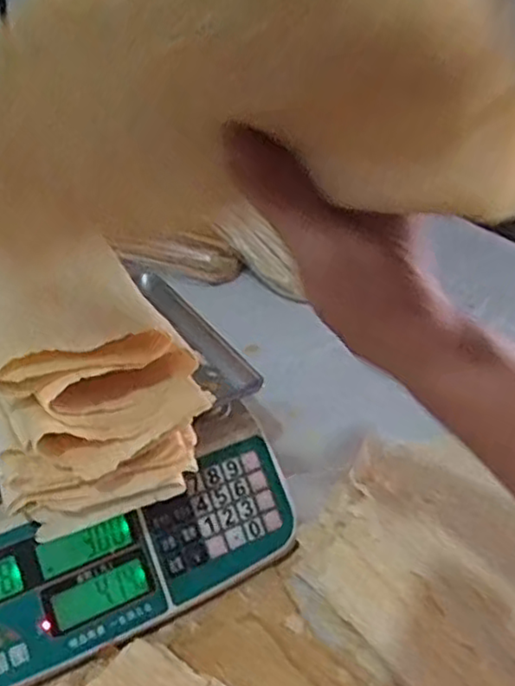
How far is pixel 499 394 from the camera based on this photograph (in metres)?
0.278

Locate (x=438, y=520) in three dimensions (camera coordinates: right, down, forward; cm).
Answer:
(12.8, 12.5, 49.8)

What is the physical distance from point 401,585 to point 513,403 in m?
0.237

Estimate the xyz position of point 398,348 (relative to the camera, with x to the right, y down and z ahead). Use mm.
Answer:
(56, 2, 272)

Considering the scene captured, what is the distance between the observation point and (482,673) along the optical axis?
426mm

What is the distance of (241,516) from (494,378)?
32.5 cm

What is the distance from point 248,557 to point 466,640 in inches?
6.85

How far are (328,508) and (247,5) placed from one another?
0.462 m

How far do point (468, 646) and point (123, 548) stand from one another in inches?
9.59

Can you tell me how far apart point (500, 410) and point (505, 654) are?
0.224 m

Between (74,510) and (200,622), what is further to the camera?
(200,622)

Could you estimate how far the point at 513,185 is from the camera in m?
0.187

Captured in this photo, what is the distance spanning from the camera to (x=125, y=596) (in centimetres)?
50.0

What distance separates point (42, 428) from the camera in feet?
1.372

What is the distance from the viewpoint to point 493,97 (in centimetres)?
17.3

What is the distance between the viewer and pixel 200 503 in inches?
21.34

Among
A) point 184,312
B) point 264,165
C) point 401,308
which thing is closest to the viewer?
point 264,165

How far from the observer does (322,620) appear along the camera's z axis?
0.545 metres

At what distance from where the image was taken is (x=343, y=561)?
49.3cm

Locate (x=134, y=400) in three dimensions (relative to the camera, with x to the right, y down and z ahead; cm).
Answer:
(-8.6, 4.0, 46.6)

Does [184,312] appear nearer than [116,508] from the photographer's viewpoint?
No

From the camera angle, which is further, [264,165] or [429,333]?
[429,333]

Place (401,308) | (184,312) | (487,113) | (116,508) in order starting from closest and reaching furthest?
(487,113) → (401,308) → (116,508) → (184,312)
